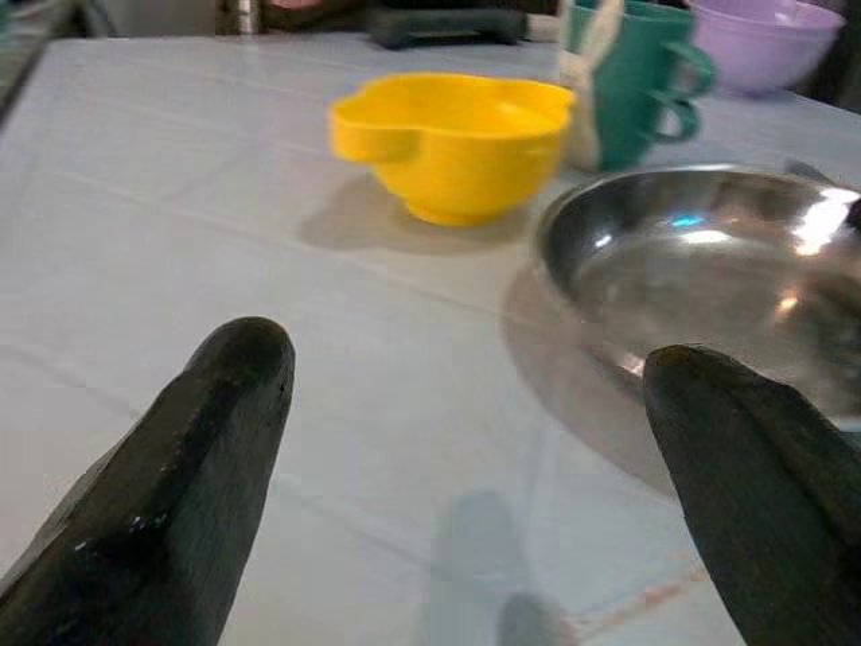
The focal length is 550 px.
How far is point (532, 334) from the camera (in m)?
0.221
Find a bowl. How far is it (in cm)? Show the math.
Position in the image: (462, 144)
Edges: (332, 139), (558, 158)
Size in the image = sqrt((558 - 332)^2 + (158 - 139)^2) = 227 px
Physical size: about 10.5 cm
Distance = focal length * physical size / size in the image = 550 * 10.5 / 227 = 25.4 cm
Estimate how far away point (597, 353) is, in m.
0.179
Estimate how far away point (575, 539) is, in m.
0.154
